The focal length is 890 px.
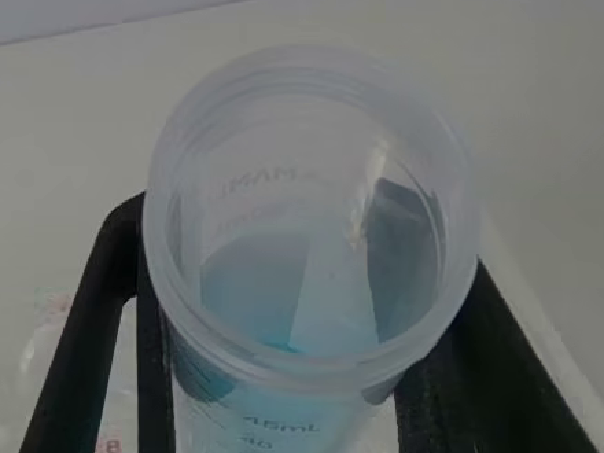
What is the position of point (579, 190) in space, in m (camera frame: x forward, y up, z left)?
(0.327, 0.013, -0.097)

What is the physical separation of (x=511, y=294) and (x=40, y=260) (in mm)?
156

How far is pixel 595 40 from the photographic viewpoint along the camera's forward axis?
378 mm

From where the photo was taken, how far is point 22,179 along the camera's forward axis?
312mm

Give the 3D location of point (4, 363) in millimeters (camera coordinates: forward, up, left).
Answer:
(265, -42, 92)

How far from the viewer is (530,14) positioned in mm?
387

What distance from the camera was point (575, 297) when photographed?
29.9 centimetres

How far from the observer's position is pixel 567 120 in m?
0.348

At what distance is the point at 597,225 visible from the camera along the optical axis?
318 millimetres

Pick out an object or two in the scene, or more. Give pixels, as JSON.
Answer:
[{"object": "blue tube", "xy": [299, 309]}]

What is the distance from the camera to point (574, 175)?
1.087 feet

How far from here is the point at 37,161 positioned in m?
0.317
